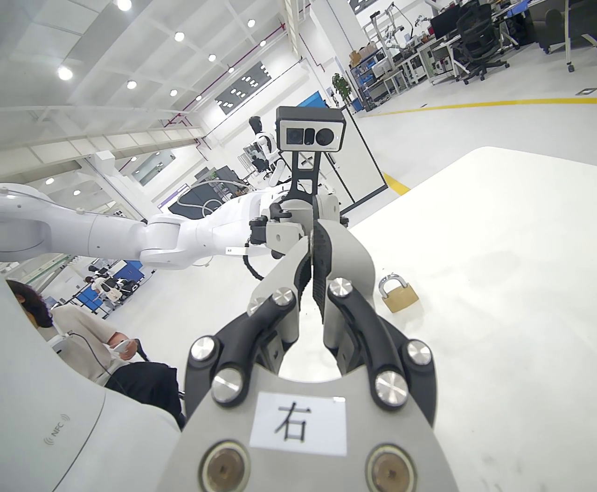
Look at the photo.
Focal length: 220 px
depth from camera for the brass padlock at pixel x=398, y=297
Its depth is about 31.5cm.
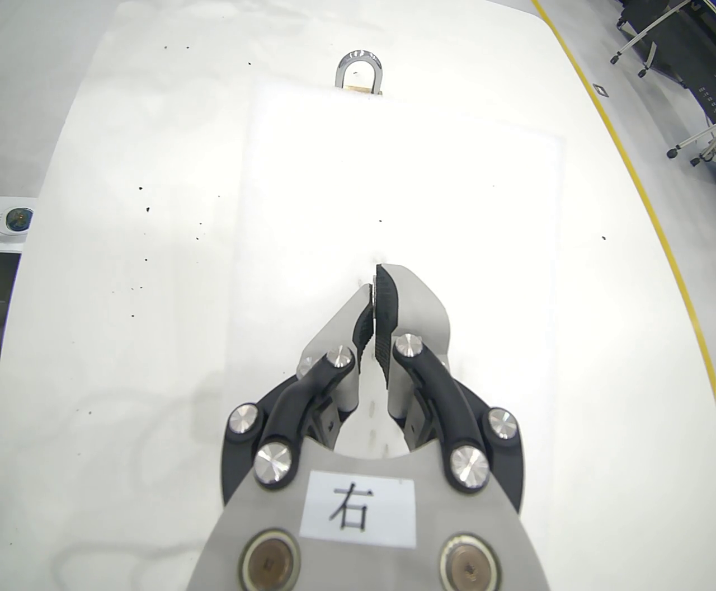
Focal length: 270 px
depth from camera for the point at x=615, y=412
Its depth is about 20.6cm.
